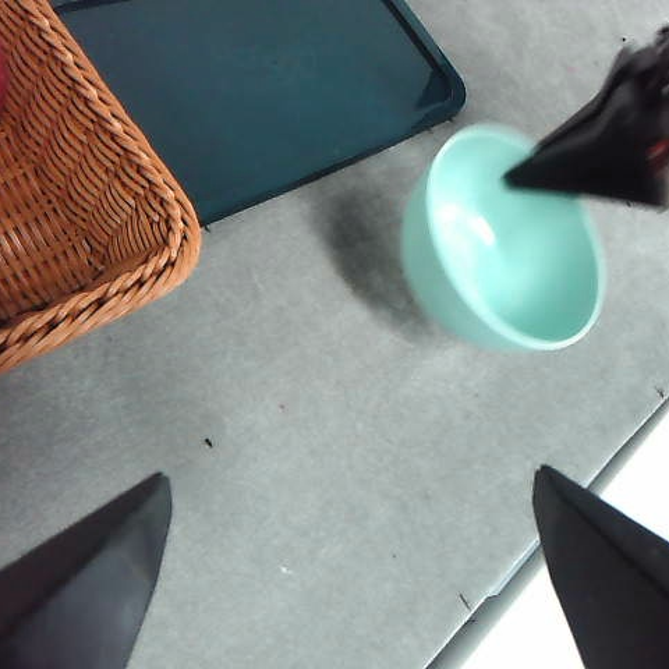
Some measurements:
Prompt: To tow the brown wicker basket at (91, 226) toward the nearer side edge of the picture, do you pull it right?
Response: no

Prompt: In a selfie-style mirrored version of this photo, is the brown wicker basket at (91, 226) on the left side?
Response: no

